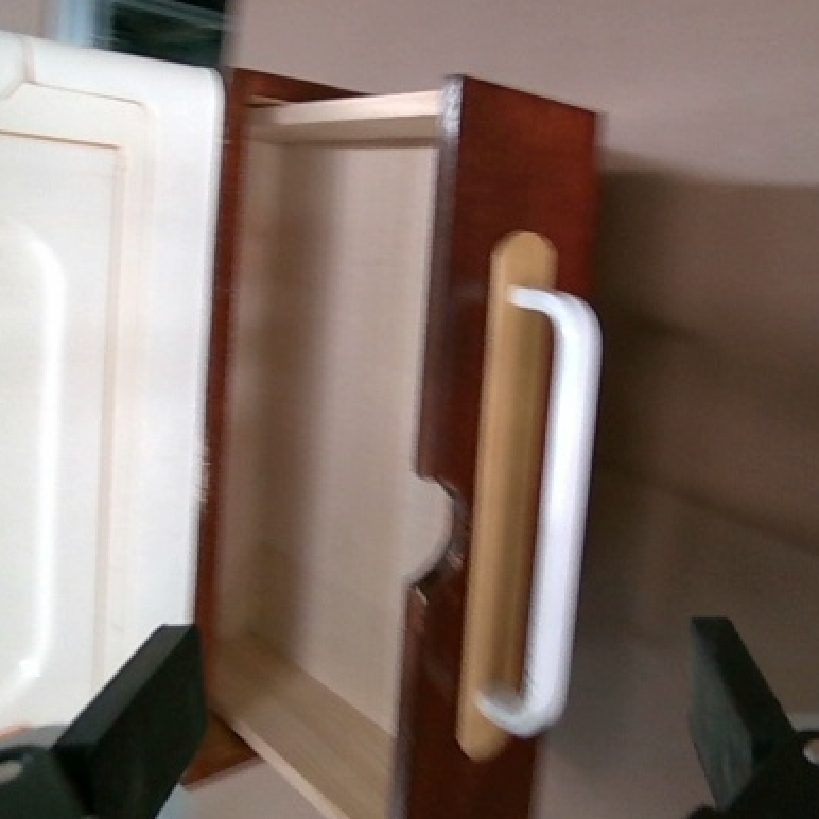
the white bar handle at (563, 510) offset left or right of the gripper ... 4cm right
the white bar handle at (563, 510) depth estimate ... 32cm
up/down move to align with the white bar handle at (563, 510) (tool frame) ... 4cm down
